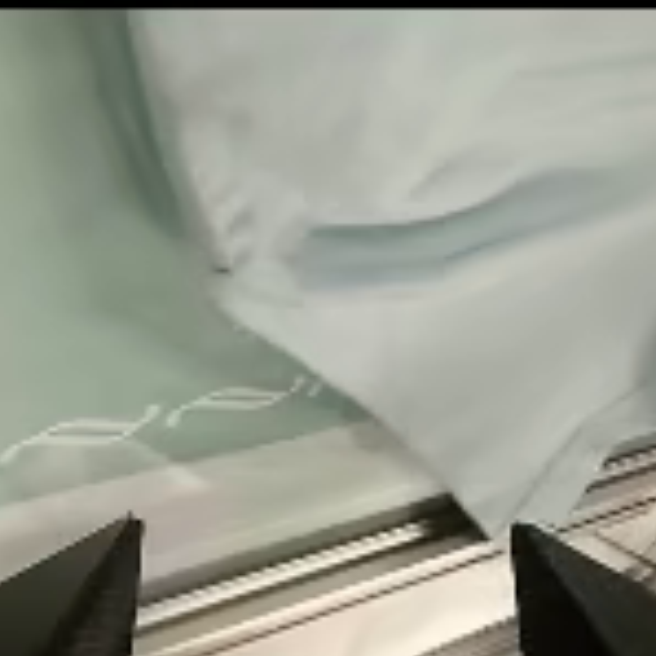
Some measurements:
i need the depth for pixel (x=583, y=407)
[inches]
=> 12.9
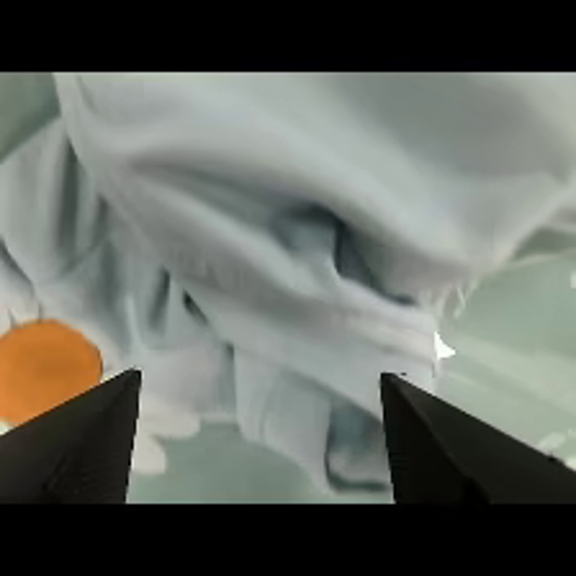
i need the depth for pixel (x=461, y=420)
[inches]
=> 3.9
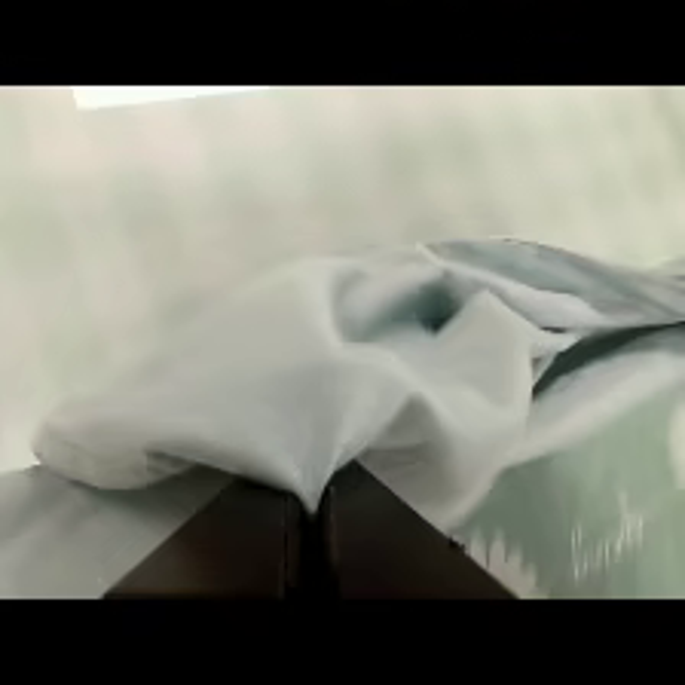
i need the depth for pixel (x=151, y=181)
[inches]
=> 20.2
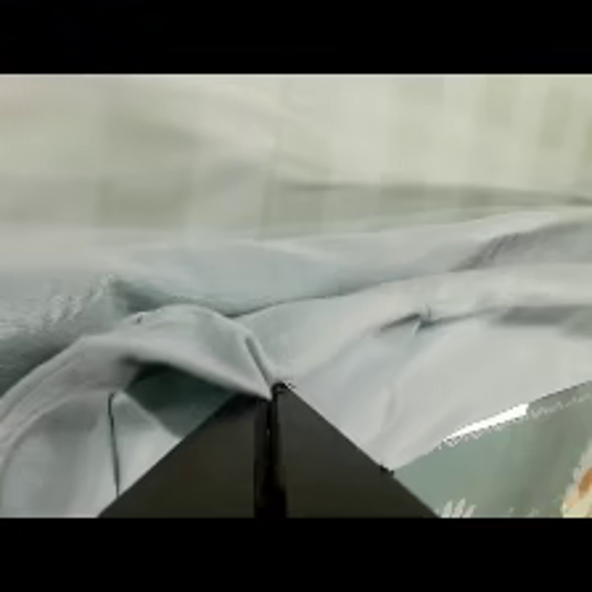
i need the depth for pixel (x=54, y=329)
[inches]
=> 8.8
